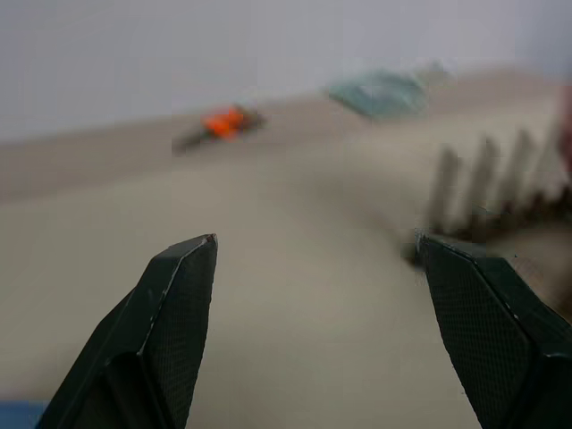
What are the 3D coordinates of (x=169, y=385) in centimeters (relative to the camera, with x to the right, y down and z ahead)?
(-2.2, 3.2, 6.6)

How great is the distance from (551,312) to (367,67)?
642 millimetres

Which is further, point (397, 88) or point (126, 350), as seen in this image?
point (397, 88)

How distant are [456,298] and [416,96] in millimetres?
579

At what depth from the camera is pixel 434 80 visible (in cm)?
69.5

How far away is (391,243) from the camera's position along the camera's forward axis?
30.3cm

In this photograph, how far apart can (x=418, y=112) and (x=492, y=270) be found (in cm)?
54.1

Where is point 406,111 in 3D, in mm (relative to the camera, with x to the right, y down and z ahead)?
(191, -168, 556)

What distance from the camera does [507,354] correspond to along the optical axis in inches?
2.54

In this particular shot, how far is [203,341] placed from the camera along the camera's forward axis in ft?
0.283

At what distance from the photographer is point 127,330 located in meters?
0.061

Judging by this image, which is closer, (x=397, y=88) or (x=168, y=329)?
(x=168, y=329)

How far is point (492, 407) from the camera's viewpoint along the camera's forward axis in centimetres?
6.9

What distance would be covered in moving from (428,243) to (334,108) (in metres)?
0.558

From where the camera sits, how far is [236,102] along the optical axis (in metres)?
0.574

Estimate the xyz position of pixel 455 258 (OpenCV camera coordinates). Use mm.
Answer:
(40, 10, 82)

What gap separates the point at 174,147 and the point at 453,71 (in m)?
0.569

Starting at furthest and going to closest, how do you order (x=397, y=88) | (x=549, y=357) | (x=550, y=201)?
(x=397, y=88) → (x=550, y=201) → (x=549, y=357)

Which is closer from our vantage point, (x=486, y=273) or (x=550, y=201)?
(x=486, y=273)

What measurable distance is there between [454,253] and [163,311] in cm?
6.6

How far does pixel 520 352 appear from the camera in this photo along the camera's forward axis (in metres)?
0.061

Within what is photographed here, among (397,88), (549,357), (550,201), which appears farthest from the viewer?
(397,88)

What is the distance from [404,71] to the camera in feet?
2.173
